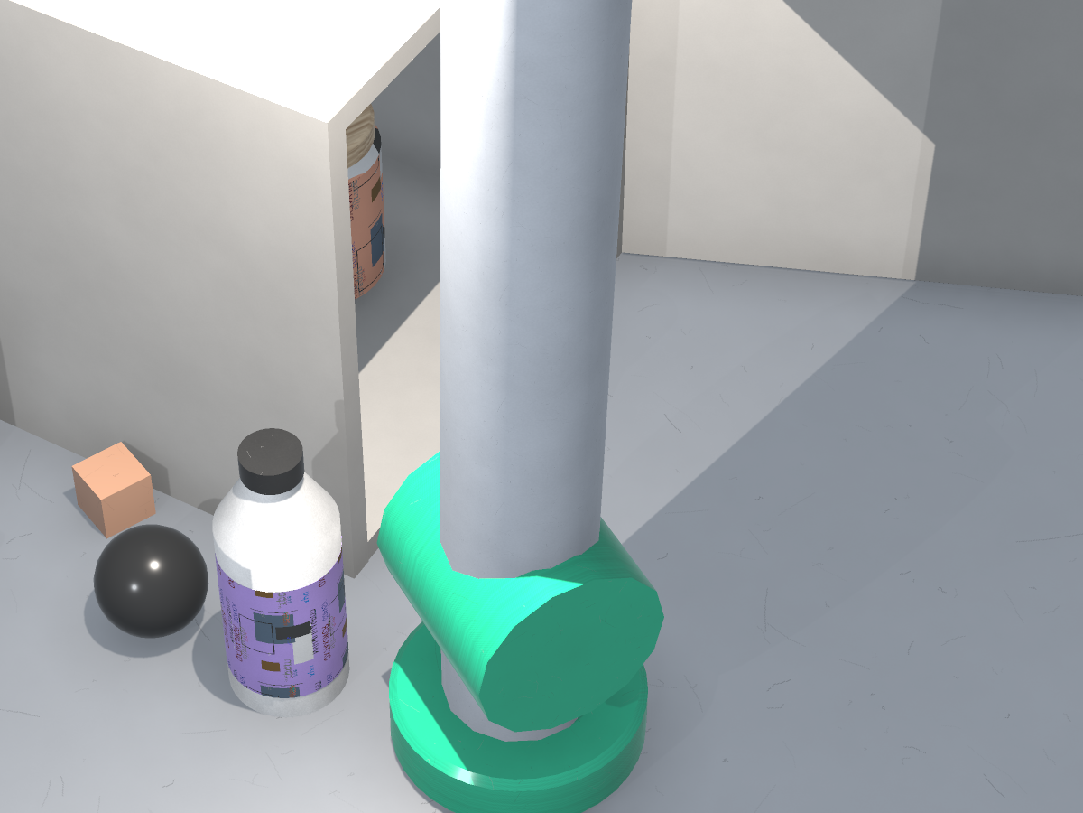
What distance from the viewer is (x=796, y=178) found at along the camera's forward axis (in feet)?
5.142

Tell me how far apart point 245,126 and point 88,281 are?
0.178 metres

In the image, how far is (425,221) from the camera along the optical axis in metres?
1.625

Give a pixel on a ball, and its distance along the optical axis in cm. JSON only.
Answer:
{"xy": [151, 581], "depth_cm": 138.5}

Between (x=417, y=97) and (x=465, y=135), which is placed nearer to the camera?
(x=465, y=135)

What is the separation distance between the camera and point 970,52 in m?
1.491

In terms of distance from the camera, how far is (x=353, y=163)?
150.8 cm

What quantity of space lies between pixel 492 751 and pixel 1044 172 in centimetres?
46.4

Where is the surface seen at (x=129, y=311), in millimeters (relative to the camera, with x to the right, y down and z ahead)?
(-204, -47, 1404)

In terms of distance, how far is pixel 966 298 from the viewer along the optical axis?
5.261ft

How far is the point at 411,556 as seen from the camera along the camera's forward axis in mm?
1296

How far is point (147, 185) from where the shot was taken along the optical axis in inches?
52.44

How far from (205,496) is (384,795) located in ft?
0.682

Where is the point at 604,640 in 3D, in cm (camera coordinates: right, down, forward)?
(2.8, 10.5, 128.2)

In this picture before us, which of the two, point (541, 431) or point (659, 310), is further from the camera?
point (659, 310)

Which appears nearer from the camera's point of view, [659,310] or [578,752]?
[578,752]

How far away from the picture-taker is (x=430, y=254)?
1605 mm

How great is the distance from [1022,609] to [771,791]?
0.582 feet
